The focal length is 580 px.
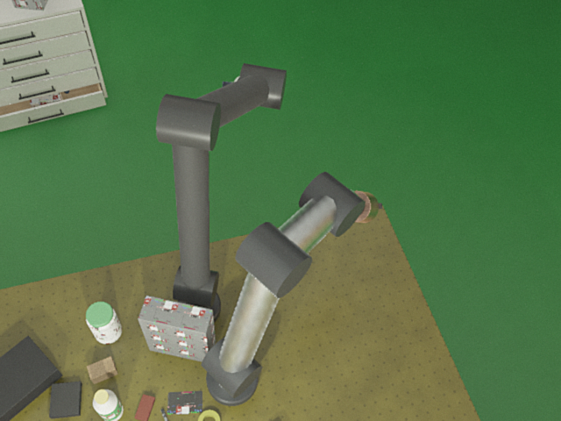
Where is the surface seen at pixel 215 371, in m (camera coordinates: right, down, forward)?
(-0.153, 0.377, 1.358)

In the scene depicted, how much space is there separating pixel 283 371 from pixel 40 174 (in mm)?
1735

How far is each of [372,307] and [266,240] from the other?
25.92 inches

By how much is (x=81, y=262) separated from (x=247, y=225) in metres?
0.729

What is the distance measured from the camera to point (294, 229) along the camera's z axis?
3.707 ft

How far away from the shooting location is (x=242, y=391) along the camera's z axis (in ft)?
4.582

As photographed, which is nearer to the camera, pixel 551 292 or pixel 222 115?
pixel 222 115

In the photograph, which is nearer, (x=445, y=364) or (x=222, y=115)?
(x=222, y=115)

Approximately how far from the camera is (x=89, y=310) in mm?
1437

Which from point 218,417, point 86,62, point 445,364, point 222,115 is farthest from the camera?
point 86,62

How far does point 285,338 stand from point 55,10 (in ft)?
5.917

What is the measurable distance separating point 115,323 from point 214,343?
10.21 inches

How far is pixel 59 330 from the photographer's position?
60.44 inches

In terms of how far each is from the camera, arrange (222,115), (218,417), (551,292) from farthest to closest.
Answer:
(551,292) → (218,417) → (222,115)

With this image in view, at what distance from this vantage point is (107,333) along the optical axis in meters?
1.465

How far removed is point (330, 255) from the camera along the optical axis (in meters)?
1.706

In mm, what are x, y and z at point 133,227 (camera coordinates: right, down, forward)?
(-653, 76, 2576)

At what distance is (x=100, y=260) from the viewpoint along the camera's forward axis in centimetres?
247.8

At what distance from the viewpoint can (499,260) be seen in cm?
260.3

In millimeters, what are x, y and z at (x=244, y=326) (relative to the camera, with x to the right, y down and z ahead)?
(-74, 242, 1210)

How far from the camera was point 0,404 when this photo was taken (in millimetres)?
1374

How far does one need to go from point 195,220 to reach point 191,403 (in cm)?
52.0

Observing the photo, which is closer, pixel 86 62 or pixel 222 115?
pixel 222 115
